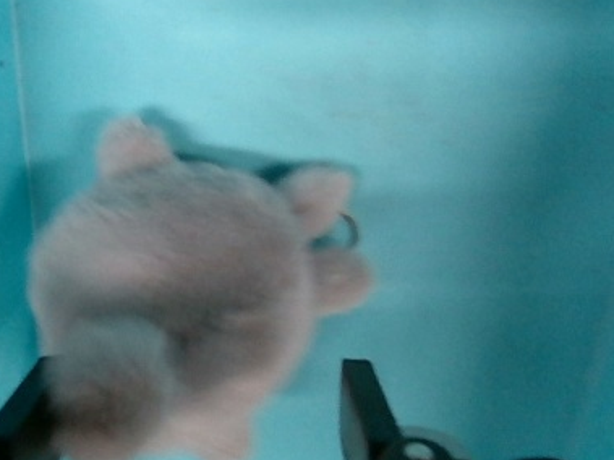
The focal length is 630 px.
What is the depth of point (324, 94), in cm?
20.9
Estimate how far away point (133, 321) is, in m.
0.156
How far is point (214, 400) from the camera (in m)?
0.163
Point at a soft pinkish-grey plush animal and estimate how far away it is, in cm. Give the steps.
Pixel: (182, 310)
Edges: (154, 456), (226, 167)
Span in pixels = √((226 - 154)² + (456 - 167)²) = 298 px
True span ≈ 8.1 cm
Distance from the camera = focal length · true span / span in pixels = 630 · 8.1 / 298 = 17.1 cm
